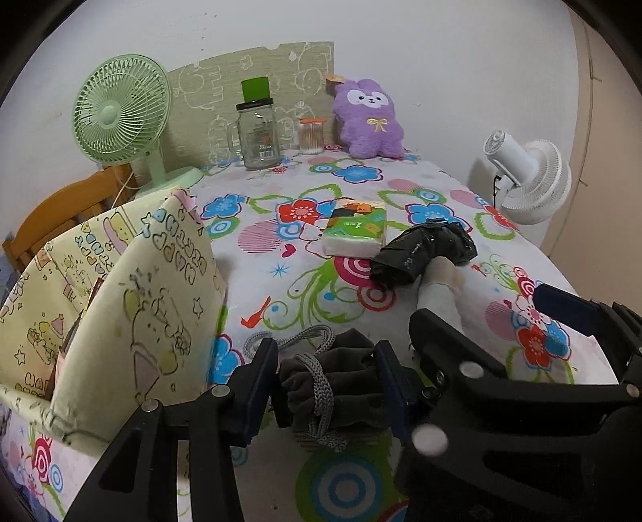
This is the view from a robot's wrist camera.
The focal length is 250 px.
Quick one: depth of the surface at (443, 358) (millimeters)?
=> 70 mm
Estimate the extra distance from the camera to the surface at (509, 164) compared with the floral table seen at (305, 257). In millimeters, please.
=> 233 mm
Need the closer of the surface at (502, 361) and the surface at (525, 266) to the camera.
=> the surface at (502, 361)
Estimate how far from the lens the surface at (511, 404) is. In millimeters, please.
=> 41 mm
Tell me the distance between the surface at (443, 358) and the floral table seen at (305, 257). In millimeters, please.
=> 166 mm
